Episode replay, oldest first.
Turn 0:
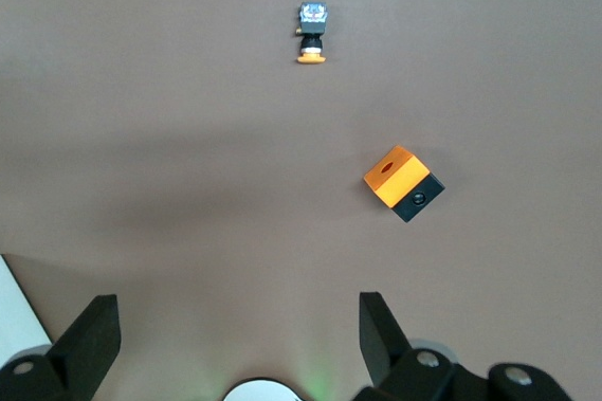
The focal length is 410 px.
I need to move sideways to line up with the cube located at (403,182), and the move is 19.7 cm right.
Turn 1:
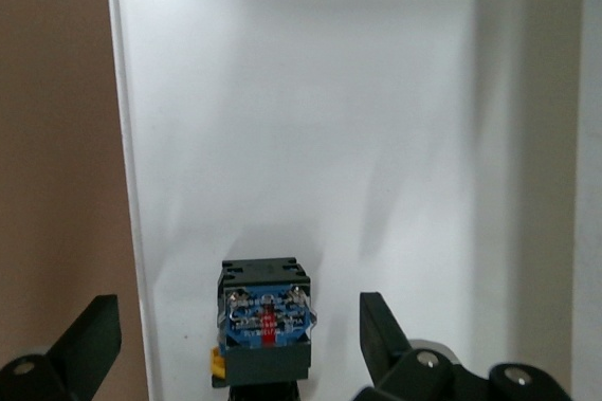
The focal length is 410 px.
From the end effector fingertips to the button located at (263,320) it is 1.4 cm.
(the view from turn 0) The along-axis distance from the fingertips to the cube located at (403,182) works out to 37.5 cm.
